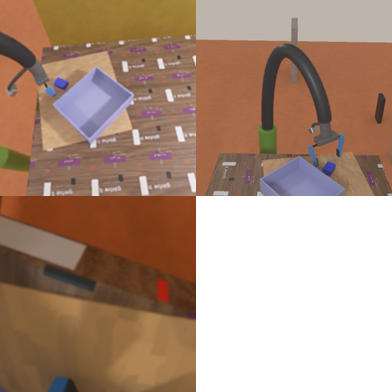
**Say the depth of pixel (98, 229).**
roughly 41.8 inches

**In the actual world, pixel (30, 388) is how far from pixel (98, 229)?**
roughly 38.1 inches

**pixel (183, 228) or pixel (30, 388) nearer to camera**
pixel (30, 388)

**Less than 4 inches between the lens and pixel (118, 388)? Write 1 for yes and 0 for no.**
0

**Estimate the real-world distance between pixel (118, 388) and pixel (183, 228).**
roughly 38.0 inches

